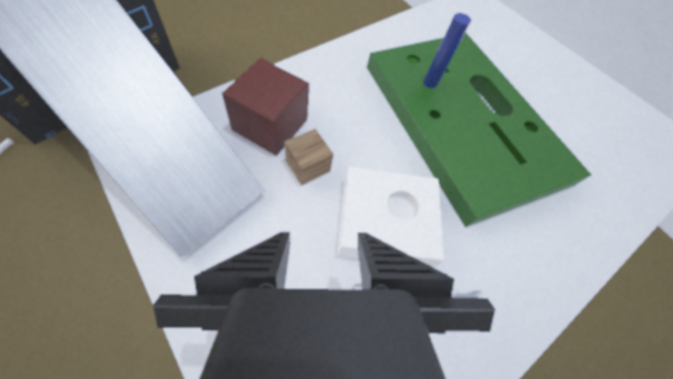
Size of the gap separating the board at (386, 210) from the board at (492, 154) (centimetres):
1.1 centimetres
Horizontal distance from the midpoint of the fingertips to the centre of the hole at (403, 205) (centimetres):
6.5 centimetres
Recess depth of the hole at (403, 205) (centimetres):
0.9 centimetres
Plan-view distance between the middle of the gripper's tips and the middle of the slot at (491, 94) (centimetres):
19.7 centimetres
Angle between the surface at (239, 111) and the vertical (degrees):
1 deg
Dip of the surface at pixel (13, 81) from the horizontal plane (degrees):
90 deg
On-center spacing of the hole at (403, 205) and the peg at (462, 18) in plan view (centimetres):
11.7 centimetres
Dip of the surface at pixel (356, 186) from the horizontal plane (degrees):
0 deg
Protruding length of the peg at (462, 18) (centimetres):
5.8 centimetres
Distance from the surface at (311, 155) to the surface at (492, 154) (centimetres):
13.0 centimetres
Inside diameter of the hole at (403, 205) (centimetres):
2.0 centimetres
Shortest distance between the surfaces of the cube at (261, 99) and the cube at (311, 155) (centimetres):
0.7 centimetres
